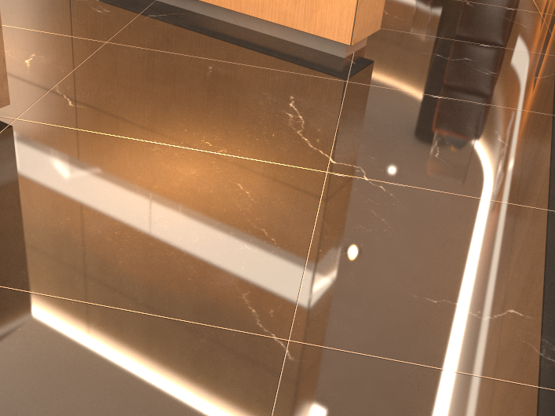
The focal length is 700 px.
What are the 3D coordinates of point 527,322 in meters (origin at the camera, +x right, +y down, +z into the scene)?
(0.79, 0.36, 2.18)

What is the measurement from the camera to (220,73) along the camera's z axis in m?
3.61

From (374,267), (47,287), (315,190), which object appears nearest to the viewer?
(47,287)

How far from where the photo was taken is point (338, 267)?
7.65 feet

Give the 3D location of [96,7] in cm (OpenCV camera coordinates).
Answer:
(-111, -123, 427)

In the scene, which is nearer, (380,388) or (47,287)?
(380,388)

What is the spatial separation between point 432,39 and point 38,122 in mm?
2589

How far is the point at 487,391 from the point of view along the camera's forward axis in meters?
1.93

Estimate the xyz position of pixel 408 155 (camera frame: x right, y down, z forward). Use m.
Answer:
(0.58, -0.23, 3.05)

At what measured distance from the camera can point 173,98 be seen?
10.8 feet

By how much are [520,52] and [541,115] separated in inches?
39.3

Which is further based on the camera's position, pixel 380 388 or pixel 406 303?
pixel 406 303

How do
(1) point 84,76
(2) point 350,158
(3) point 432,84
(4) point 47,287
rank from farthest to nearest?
1. (3) point 432,84
2. (1) point 84,76
3. (2) point 350,158
4. (4) point 47,287

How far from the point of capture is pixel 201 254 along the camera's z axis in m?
2.32

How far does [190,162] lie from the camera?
2810 mm

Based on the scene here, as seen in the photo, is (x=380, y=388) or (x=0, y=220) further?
(x=0, y=220)

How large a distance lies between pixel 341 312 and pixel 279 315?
0.20m

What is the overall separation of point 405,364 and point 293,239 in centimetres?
64

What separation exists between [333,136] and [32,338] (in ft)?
5.42

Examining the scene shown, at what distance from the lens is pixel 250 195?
265 cm

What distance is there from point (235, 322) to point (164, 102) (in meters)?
1.50

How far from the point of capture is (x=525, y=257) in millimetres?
2483

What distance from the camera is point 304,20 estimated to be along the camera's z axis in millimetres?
3944
